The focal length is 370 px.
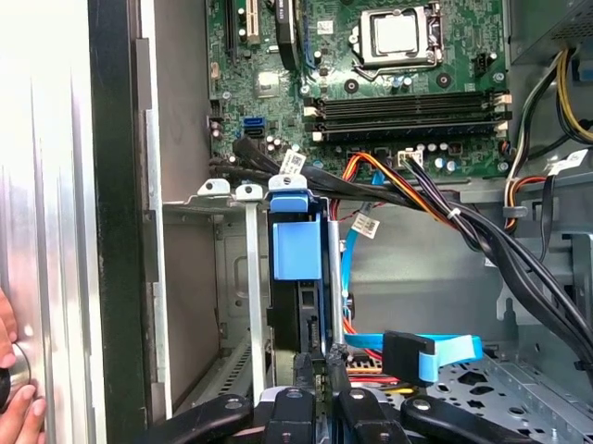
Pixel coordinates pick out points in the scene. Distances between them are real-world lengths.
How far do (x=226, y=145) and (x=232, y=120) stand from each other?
0.071ft

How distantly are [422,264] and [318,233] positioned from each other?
181mm

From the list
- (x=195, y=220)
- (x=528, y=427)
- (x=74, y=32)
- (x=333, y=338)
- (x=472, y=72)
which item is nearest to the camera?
(x=333, y=338)

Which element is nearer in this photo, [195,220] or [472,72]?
[195,220]

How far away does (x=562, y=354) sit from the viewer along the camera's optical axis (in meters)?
0.25

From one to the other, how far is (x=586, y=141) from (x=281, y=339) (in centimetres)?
25.6

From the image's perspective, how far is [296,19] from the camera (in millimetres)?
241

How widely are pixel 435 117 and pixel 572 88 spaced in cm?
12.1

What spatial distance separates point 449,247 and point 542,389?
12.1 centimetres

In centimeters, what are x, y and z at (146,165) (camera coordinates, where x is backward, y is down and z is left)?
(-16.1, -2.7, 6.6)

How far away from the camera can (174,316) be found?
0.22 meters

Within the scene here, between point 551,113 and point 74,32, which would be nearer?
point 551,113

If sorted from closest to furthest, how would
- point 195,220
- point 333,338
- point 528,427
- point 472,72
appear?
1. point 333,338
2. point 528,427
3. point 195,220
4. point 472,72

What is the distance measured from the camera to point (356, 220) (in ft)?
0.87

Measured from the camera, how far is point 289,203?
0.16 m

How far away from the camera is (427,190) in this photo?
0.25 m

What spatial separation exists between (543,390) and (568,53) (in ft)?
0.82

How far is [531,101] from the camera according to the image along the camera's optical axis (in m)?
0.29

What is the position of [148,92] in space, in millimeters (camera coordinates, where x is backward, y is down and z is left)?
(-160, -59, 65)

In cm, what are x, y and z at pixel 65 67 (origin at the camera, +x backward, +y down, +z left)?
(-33.9, -14.8, 21.7)

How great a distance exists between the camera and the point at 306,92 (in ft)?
1.00

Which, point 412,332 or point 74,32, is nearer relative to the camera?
point 412,332

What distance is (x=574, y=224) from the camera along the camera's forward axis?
222 mm
